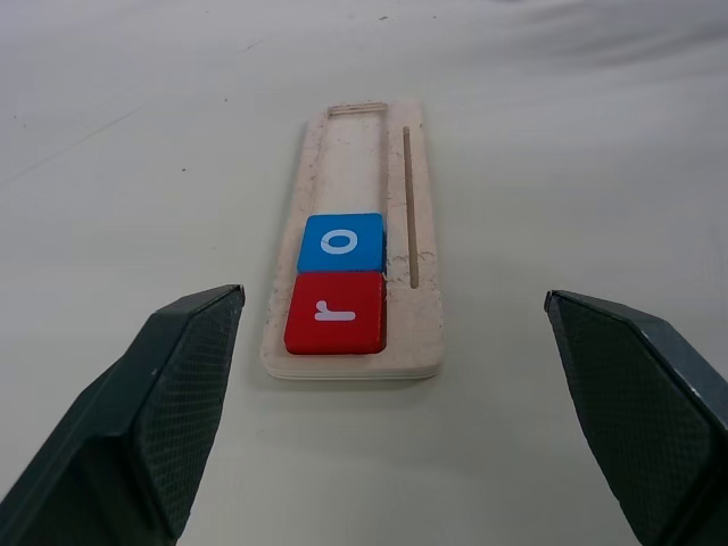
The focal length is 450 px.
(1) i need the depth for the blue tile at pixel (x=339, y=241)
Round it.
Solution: 17 centimetres
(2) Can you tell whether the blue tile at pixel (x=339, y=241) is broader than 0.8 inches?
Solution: Yes
